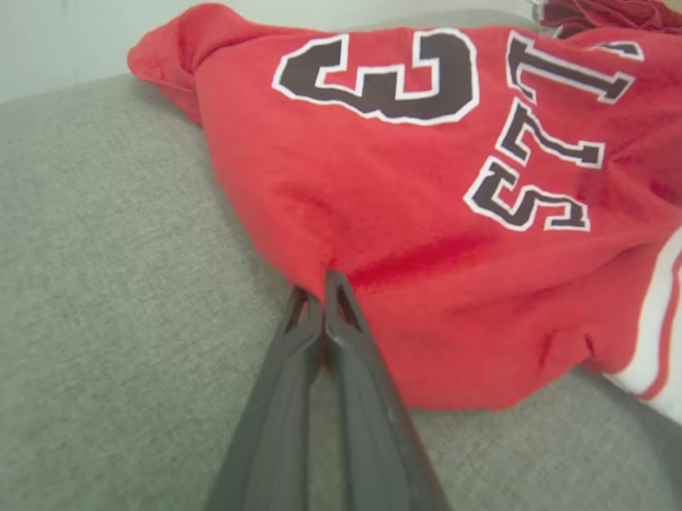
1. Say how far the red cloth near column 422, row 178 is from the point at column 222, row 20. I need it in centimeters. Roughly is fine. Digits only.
13
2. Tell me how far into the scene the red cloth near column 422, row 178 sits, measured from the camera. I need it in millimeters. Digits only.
128
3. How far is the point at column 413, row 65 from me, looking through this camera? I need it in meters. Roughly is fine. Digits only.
0.14
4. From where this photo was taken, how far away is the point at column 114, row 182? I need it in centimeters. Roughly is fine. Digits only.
13
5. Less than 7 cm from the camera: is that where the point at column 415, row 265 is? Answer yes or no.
No
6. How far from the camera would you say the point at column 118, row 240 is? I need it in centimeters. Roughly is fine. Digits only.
12
